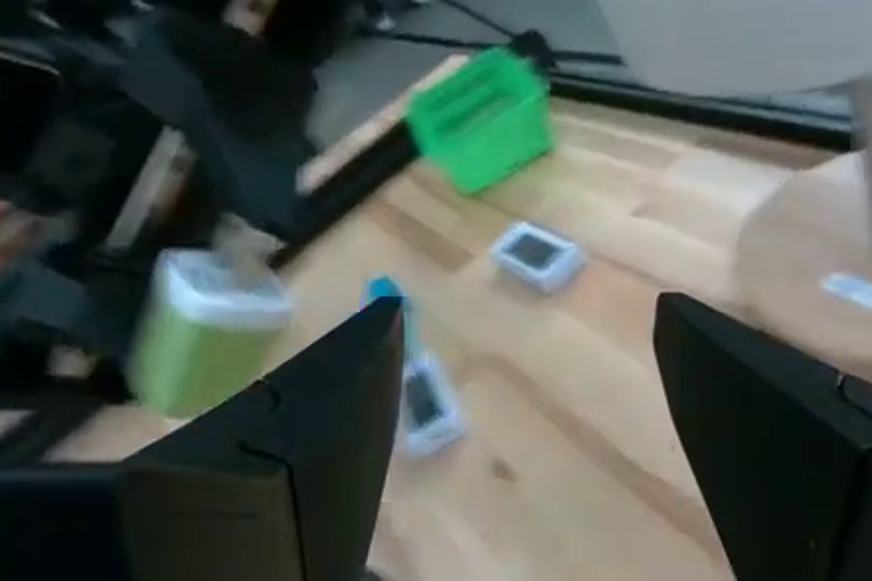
The distance separating the small white display seen at (536,255) from the fingertips is 33 centimetres.
The green basket seen at (471,143) lies ahead of the gripper tips, along the gripper axis, by 43 centimetres.
For alignment with the green basket seen at (471,143), the direction of travel is left.
